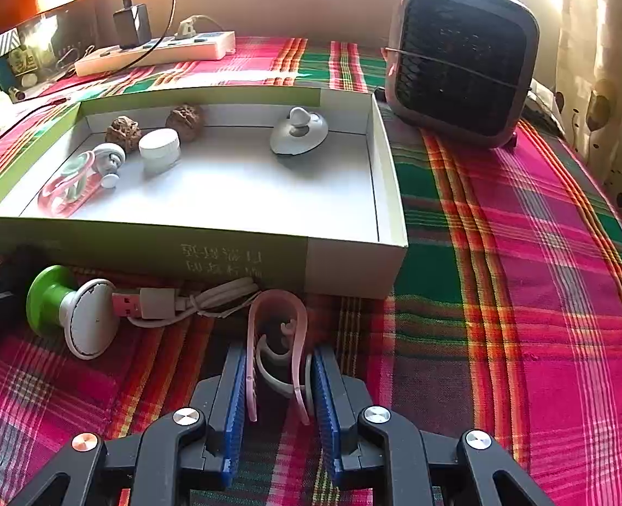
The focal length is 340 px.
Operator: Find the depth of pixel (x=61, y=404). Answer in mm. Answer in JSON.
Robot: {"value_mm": 101}
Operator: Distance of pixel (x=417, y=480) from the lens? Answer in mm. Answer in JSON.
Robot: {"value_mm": 56}
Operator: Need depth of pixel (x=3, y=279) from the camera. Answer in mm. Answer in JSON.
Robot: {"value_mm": 115}
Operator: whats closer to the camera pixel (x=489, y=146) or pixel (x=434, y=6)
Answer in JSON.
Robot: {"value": "pixel (x=434, y=6)"}
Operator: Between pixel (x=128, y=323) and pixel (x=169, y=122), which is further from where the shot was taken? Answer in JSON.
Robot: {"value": "pixel (x=169, y=122)"}
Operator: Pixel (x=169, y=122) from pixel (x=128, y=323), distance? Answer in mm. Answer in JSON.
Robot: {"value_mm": 149}
